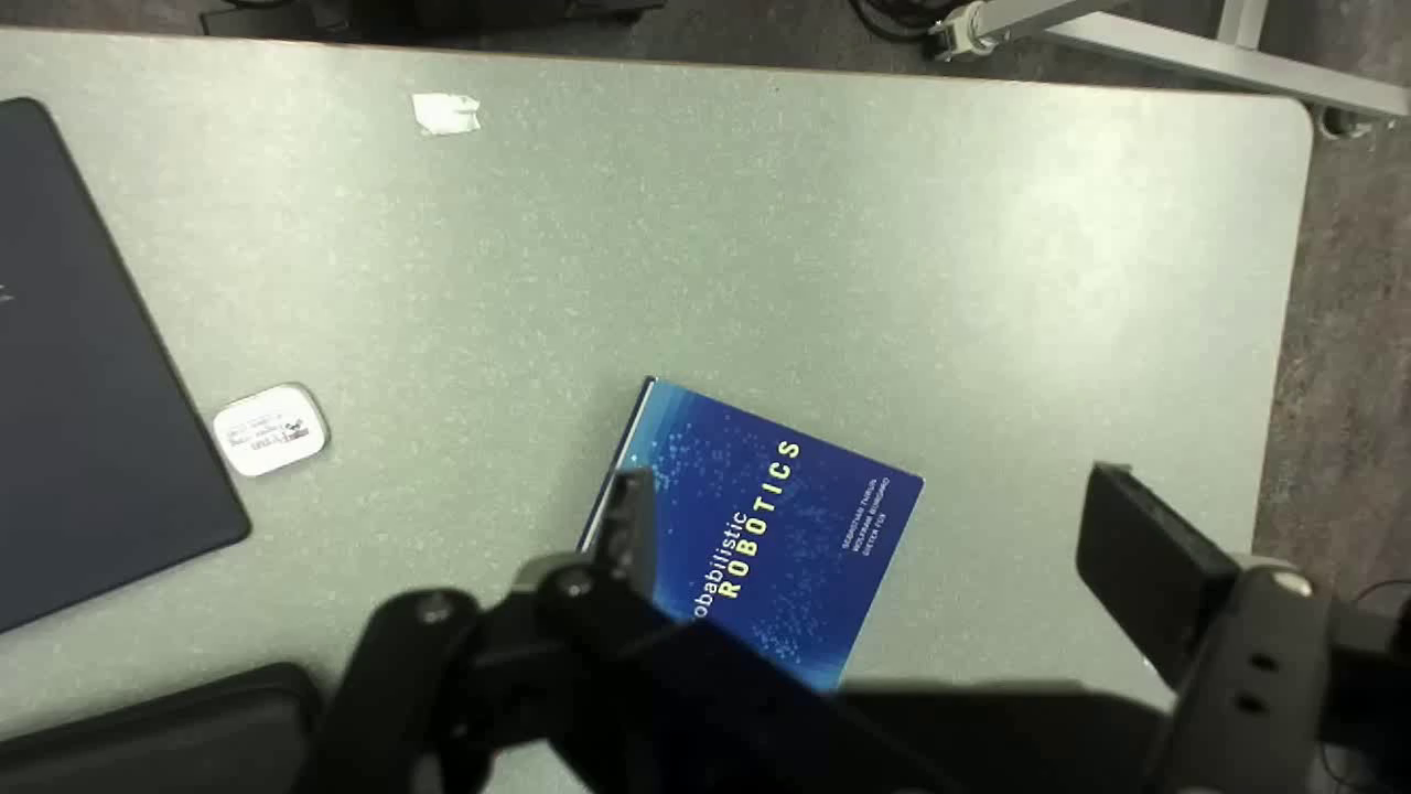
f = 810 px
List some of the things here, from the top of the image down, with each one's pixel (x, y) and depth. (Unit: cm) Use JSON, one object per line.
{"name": "white paper scrap", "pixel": [438, 114], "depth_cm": 52.8}
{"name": "blue book", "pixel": [781, 537], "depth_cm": 61.3}
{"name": "black case", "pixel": [249, 732], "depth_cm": 52.2}

